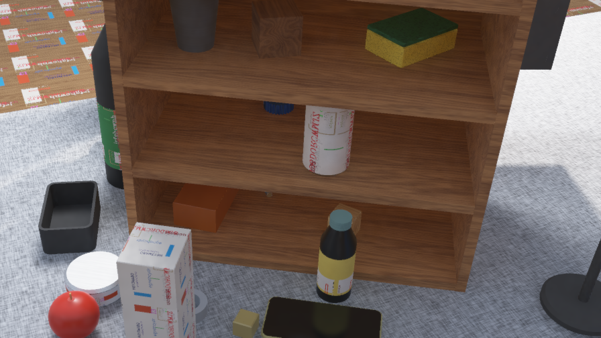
Please identify which of the can at <327, 139> and the spot at pixel <256, 105> is nearest the camera.

can at <327, 139>

Please tell me the depth of the phone at <318, 320> as seen from the camera. [centimeters]

100.7

The spot at pixel <256, 105> from the box at <202, 206>, distance? [centimeters]

18.5

How far away does the bottle at <337, 258> sit from the point where this was shot? [centimeters]

99.7

